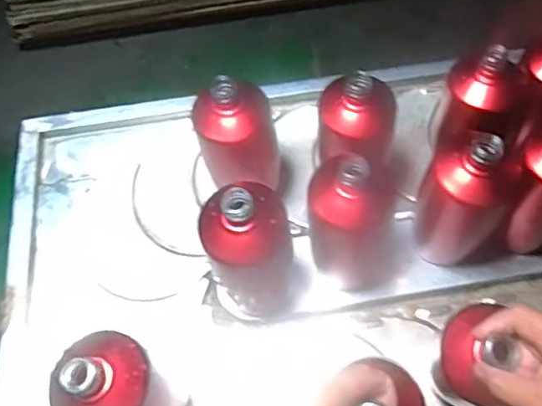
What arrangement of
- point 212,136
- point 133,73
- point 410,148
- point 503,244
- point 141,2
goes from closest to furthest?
1. point 212,136
2. point 503,244
3. point 410,148
4. point 141,2
5. point 133,73

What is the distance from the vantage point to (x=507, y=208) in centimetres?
58.9

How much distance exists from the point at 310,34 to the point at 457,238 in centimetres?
117.6

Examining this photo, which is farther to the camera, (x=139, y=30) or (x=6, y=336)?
(x=139, y=30)

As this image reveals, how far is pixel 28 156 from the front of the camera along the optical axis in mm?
773

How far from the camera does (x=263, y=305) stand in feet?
2.126

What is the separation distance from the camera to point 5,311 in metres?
0.683

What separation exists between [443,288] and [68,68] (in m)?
1.389

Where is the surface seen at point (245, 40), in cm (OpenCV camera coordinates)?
(-7.5, -48.3, 170.9)

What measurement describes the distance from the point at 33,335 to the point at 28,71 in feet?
3.917

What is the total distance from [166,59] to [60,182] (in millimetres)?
1054

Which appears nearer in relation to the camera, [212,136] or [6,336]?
[212,136]

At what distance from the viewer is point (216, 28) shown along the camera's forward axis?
170.1 cm

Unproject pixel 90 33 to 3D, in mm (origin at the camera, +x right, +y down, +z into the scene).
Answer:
(-508, -481, 1646)

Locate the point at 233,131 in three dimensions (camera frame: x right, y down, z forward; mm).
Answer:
(-37, -73, 590)

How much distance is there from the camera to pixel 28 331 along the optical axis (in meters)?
0.678

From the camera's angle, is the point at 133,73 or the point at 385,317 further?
the point at 133,73

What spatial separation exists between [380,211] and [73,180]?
40.5 centimetres

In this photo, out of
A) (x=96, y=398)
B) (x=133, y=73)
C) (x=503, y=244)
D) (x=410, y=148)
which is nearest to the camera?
(x=96, y=398)

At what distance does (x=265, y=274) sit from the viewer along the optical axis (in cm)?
62.0

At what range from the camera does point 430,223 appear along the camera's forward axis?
604 millimetres

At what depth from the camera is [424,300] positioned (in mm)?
660

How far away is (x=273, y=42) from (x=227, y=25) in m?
0.144
